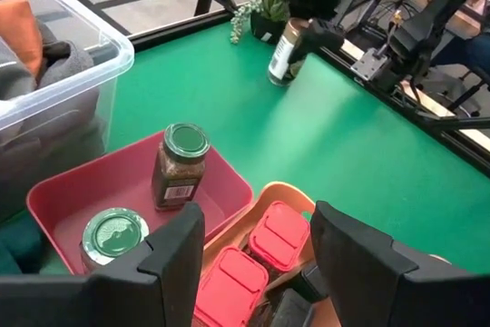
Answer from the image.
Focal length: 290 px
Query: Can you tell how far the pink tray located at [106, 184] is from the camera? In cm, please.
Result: About 31.9cm
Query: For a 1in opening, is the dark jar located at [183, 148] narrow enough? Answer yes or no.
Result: No
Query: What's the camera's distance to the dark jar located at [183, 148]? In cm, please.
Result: About 27.3cm
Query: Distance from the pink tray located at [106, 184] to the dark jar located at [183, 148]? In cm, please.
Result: About 10.8cm
